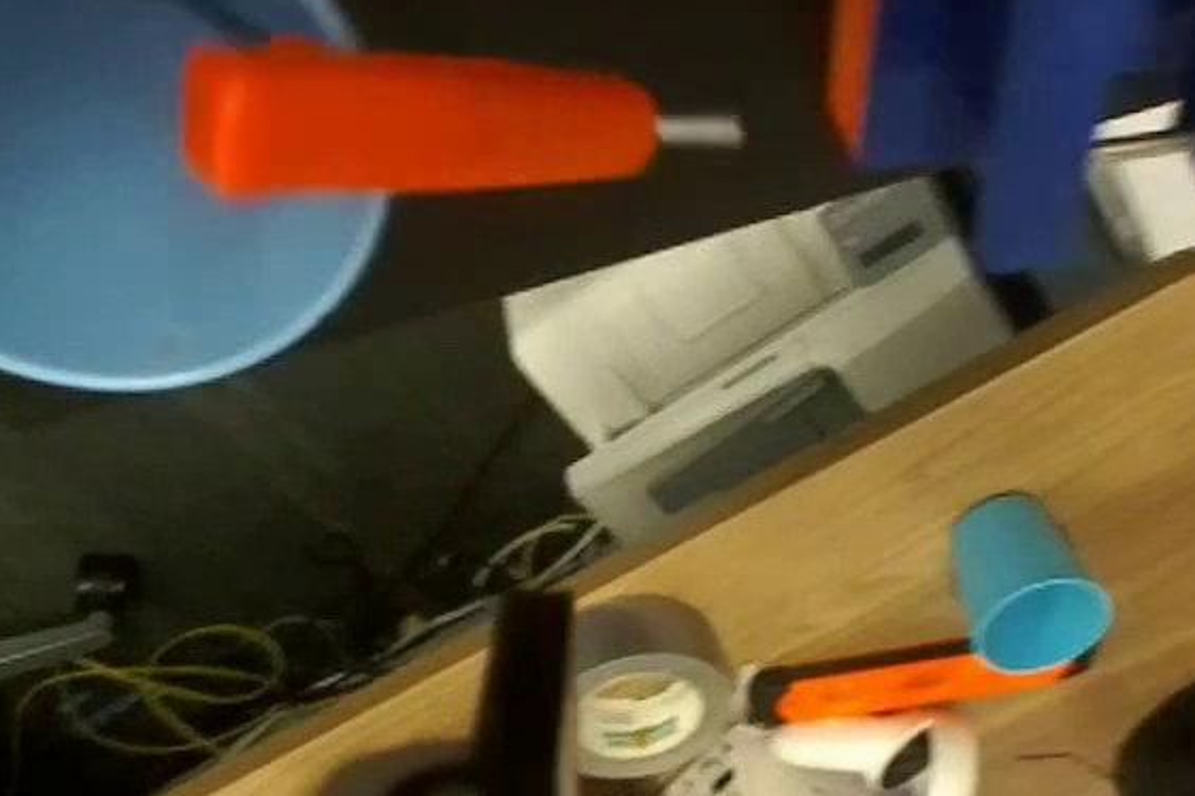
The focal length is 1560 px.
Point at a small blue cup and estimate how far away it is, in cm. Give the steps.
Location: (1034, 601)
Endpoints: (964, 516), (1069, 661)
Size in the image = √((1069 - 964)² + (661 - 516)²) = 179 px
Actual size ≈ 10.0 cm
Depth = focal length × actual size / size in the image = 1560 × 10.0 / 179 = 87.2 cm
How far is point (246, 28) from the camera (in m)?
0.36
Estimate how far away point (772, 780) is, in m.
0.99
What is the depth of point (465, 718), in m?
0.95
